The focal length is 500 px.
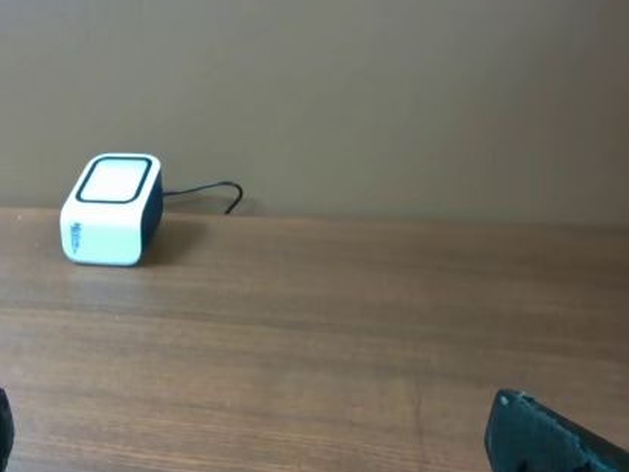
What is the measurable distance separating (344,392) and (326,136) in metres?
0.327

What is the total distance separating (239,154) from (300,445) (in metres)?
0.382

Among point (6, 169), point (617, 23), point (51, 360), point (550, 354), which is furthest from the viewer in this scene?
point (6, 169)

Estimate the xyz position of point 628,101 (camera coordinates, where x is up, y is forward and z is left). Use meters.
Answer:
(0.144, 0.568, -0.330)

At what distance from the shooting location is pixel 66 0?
20.75 inches

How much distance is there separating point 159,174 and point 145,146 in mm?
91

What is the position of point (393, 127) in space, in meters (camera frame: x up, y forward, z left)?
(0.126, 0.586, -0.089)

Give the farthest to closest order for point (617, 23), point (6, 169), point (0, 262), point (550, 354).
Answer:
1. point (6, 169)
2. point (617, 23)
3. point (0, 262)
4. point (550, 354)

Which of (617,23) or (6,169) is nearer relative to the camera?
(617,23)

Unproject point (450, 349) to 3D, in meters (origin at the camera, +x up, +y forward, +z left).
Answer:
(-0.090, 0.410, -0.106)

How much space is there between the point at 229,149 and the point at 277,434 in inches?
14.80

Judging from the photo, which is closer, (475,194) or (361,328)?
(361,328)

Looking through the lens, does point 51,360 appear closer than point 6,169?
Yes

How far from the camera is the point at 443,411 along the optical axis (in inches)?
13.72

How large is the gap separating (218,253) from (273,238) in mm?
71

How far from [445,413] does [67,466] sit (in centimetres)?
24.6

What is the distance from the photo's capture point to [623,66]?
0.552 m

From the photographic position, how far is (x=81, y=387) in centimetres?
34.2

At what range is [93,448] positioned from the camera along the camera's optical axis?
0.297 m

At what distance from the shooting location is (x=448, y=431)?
1.095ft

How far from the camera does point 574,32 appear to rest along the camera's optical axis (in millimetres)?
538

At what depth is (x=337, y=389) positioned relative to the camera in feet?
1.187

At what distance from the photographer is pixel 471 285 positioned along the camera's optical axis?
0.498 meters
